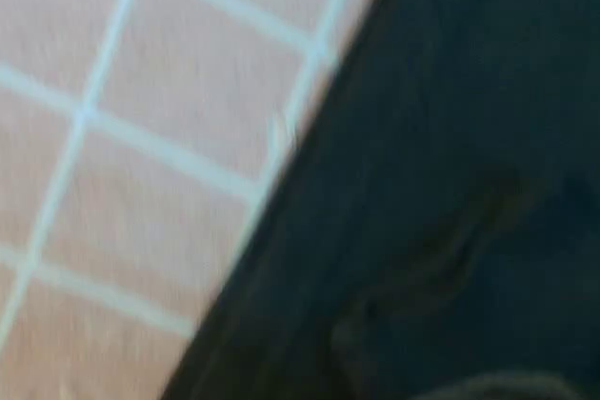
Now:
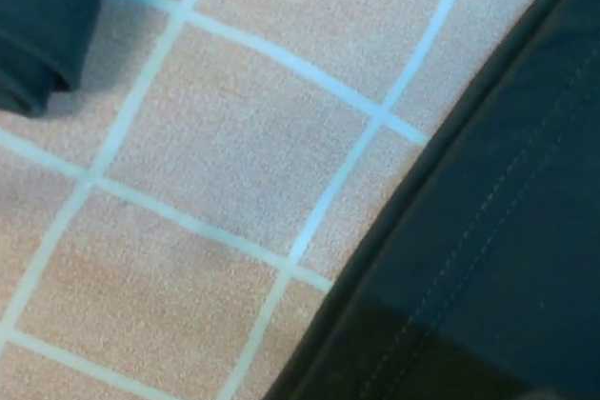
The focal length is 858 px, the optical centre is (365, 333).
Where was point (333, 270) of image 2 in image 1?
out of view
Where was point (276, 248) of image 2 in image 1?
out of view
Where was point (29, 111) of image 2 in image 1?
out of view
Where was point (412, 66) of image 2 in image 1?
out of view
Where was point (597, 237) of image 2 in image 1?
out of view
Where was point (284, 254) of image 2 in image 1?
out of view
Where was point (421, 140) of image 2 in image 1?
out of view
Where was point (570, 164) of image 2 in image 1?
out of view
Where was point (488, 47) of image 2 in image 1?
out of view
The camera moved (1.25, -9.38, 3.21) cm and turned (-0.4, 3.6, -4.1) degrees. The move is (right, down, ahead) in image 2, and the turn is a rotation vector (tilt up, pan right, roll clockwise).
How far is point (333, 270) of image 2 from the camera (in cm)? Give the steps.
Same point in image 1: out of view, so can't triangulate
Depth ≈ 19.6 cm
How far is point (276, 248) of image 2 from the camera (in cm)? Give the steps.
Same point in image 1: out of view, so can't triangulate
Depth ≈ 19.1 cm
